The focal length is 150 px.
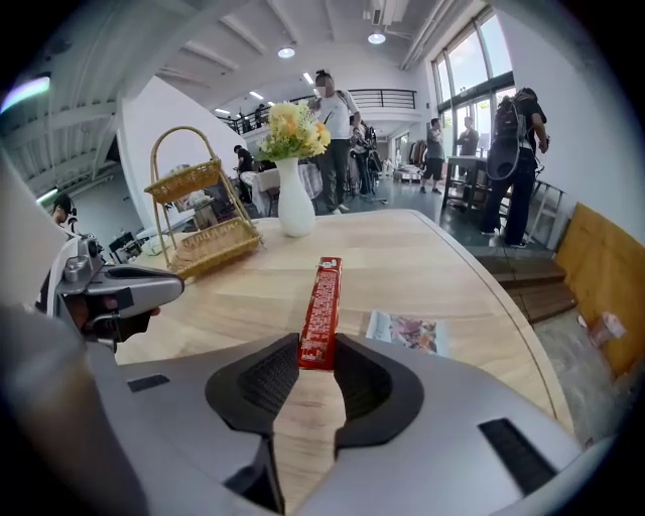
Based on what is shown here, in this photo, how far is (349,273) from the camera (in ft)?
0.851

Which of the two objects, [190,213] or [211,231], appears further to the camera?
[190,213]

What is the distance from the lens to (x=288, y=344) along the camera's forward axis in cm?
9.3

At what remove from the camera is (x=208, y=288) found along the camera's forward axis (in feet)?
0.878

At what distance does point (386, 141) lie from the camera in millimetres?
4309

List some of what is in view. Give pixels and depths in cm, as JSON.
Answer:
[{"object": "red snack bar", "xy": [320, 301], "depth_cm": 12.7}]

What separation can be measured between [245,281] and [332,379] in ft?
0.741

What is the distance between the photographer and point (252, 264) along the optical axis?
0.324 meters

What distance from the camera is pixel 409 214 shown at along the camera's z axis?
0.479m

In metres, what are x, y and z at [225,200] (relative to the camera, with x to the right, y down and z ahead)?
(-1.869, -1.172, 2.627)

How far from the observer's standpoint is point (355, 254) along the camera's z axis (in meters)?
0.308

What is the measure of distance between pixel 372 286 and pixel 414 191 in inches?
142.42

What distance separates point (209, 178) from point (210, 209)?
2523 mm

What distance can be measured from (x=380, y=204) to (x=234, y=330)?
2471mm

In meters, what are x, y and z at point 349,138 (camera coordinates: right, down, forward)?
(0.340, -1.391, 1.471)

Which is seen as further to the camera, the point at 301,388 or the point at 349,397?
the point at 301,388

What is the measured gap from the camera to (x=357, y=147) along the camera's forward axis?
2.347 metres

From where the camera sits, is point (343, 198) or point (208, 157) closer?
point (343, 198)
